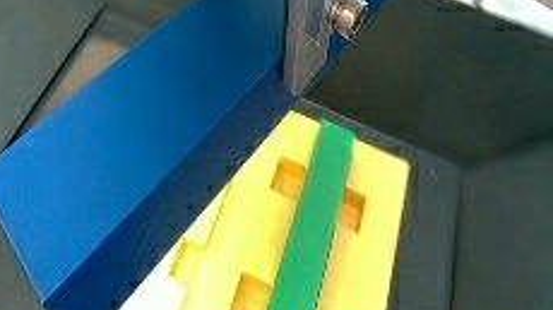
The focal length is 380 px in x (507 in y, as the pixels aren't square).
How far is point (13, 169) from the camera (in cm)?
11.8
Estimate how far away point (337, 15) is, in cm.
12.6
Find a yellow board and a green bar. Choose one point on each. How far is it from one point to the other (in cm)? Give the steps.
Yellow board: pixel (383, 282), depth ≈ 34.5 cm
Green bar: pixel (311, 258), depth ≈ 33.1 cm
Offset in the image plane ≈ 7.3 cm
Depth offset = 34.5 - 33.1 = 1.4 cm
Total distance = √(offset in the image plane² + depth offset²) = √(7.3² + 1.4²) = 7.4 cm
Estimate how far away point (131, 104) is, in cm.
13.1
